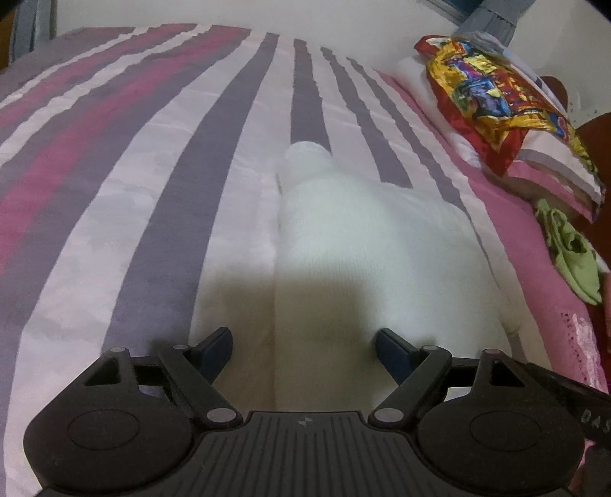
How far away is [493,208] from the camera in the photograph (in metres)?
0.411

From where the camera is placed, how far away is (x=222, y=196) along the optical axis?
21.4cm

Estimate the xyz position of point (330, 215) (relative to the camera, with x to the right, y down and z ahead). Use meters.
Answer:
(0.015, -0.032, 0.179)

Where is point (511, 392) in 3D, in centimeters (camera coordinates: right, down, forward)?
(5.8, 3.6, 5.9)

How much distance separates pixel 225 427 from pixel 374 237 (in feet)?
0.486

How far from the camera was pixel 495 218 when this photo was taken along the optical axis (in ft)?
1.270

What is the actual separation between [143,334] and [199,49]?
0.656 meters

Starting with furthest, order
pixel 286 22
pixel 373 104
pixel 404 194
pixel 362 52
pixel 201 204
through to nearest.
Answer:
pixel 362 52
pixel 286 22
pixel 373 104
pixel 404 194
pixel 201 204

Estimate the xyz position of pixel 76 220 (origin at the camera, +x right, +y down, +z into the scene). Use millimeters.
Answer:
(-165, -33, 156)

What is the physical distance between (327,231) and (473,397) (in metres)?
0.129

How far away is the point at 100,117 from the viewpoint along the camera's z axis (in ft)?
0.761

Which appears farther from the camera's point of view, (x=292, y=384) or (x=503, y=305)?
(x=503, y=305)

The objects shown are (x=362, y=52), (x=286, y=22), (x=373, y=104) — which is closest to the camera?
(x=373, y=104)

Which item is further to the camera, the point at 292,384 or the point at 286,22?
the point at 286,22

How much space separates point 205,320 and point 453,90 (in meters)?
0.704

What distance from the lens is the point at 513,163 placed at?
1.417 ft

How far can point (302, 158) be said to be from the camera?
0.213m

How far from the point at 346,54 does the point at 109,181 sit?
41.39 inches

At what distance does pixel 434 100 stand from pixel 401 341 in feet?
2.273

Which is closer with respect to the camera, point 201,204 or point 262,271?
point 262,271

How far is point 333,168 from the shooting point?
0.210m

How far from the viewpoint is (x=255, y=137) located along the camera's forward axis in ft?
0.931

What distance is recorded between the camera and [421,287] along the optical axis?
0.170m
